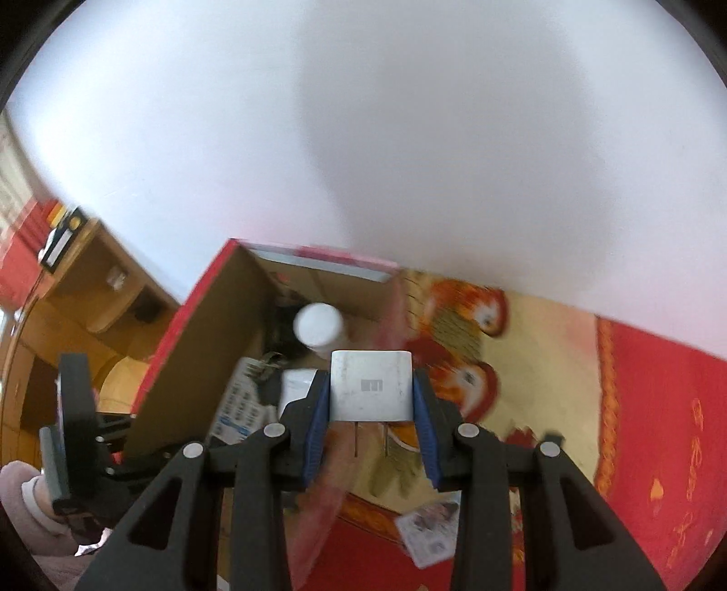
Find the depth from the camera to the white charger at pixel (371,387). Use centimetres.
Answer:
11.3
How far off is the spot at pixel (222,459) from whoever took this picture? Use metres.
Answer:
0.068
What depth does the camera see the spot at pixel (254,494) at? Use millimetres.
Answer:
53
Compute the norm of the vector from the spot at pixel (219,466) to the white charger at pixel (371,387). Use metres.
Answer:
0.068
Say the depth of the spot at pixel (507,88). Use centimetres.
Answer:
11.8
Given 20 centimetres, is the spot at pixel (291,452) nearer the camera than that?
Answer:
Yes.
